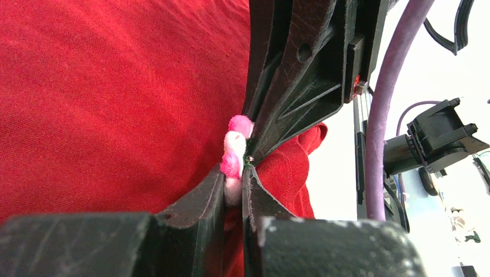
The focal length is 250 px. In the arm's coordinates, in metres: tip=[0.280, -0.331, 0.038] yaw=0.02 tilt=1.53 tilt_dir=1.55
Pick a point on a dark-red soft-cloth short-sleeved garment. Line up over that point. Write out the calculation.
Dark-red soft-cloth short-sleeved garment: at (123, 69)
Spot straight below the gripper: (234, 169)
Gap right in the image ≈ -0.073 m
Gap up in the image ≈ 0.046 m
Image right, in the arm's axes = (cos(yaw), sin(yaw)) = (cos(0.02), sin(0.02)) = (1.000, 0.020)
Image up, in the arm's axes = (-sin(yaw), cos(yaw)) = (-0.020, 1.000)
Move = gap right × image right + gap up × image up = -0.073 × (1.000, 0.020) + 0.046 × (-0.020, 1.000) = (-0.074, 0.045) m
New position = tip + move = (0.280, -0.331) + (-0.074, 0.045) = (0.206, -0.286) m
Length of the move = √((-0.074)² + 0.045²) = 0.087 m
Lined up to begin with (within 0.02 m)? 0.087 ≥ 0.02, so no
